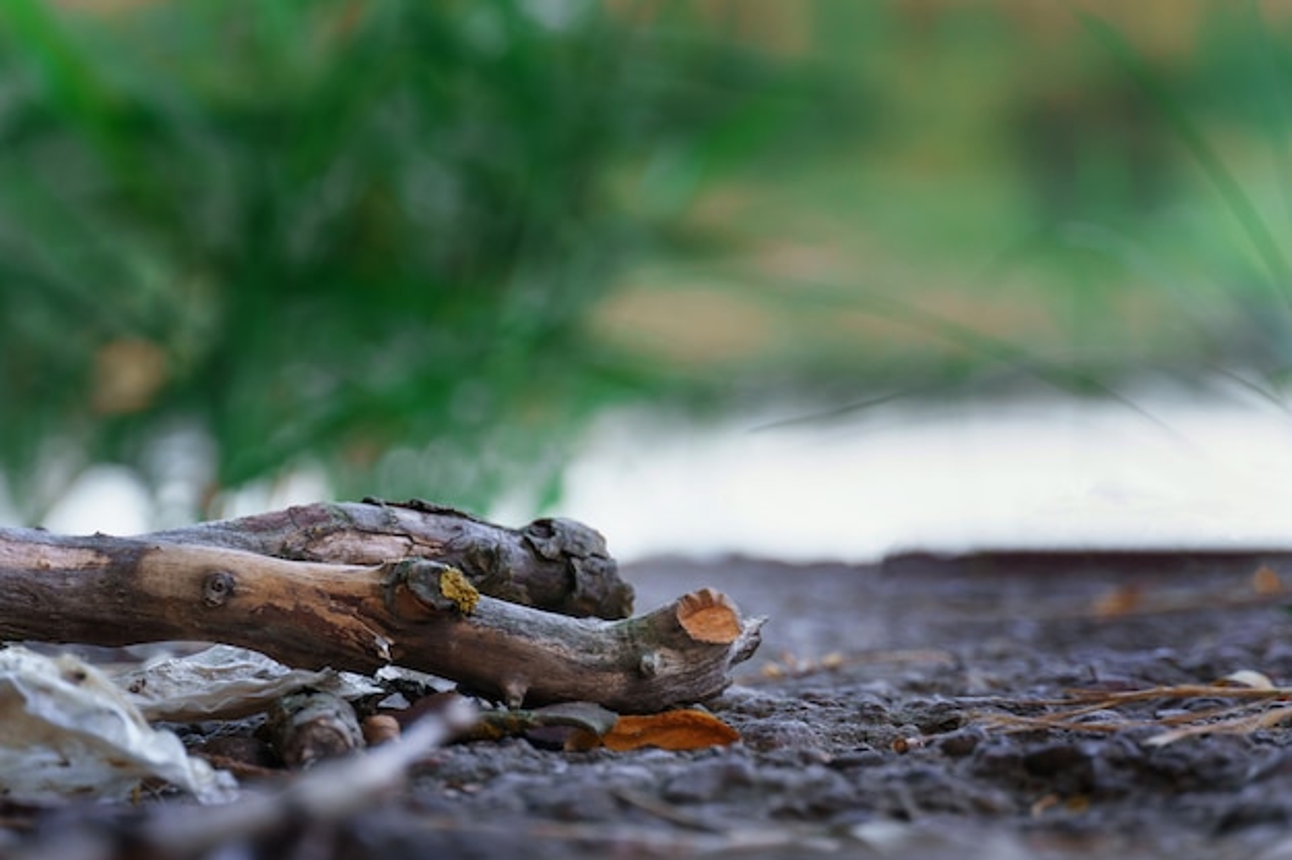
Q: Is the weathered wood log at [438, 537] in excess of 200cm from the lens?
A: No.
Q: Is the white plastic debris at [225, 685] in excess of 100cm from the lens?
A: No.
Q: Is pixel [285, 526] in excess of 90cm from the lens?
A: No.
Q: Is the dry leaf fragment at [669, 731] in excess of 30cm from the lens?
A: Yes.
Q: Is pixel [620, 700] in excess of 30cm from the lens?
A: Yes.
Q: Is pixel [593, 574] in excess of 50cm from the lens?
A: Yes.
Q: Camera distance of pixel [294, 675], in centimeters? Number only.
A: 64.1
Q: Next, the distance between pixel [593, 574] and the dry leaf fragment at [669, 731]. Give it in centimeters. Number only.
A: 6.5
